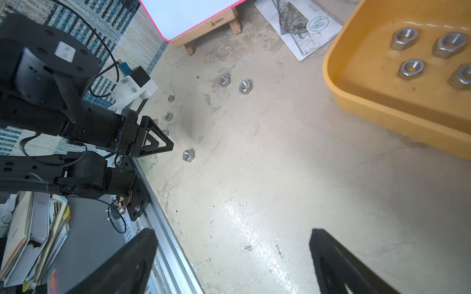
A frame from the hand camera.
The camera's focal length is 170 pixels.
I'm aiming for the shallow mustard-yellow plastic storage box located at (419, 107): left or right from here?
right
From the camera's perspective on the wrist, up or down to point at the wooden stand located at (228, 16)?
up
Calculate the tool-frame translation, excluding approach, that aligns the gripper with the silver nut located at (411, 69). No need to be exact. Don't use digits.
right twenty-three centimetres; up seven centimetres
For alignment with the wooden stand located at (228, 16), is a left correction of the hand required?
yes
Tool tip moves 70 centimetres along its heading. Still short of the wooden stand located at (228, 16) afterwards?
no
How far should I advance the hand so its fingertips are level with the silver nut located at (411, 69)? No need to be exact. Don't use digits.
seventeen centimetres
